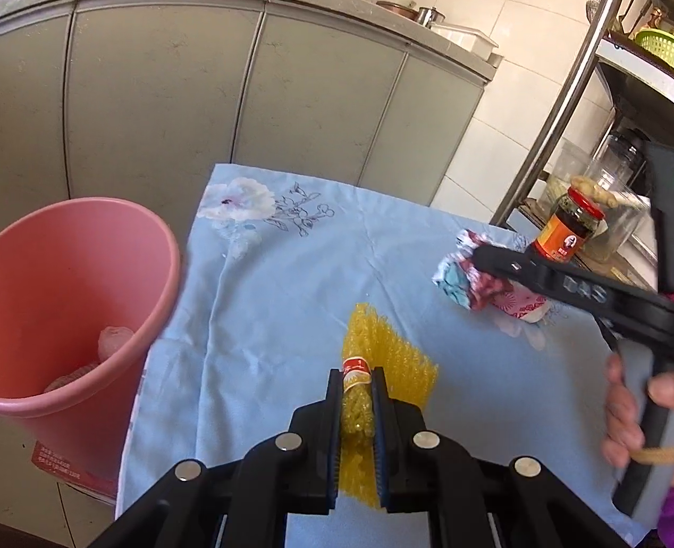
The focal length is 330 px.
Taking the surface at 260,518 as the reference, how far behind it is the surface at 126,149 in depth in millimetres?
502

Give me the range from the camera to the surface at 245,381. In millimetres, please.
181

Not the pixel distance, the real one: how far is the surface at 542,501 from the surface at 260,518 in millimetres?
60

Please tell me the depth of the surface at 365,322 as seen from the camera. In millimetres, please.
144

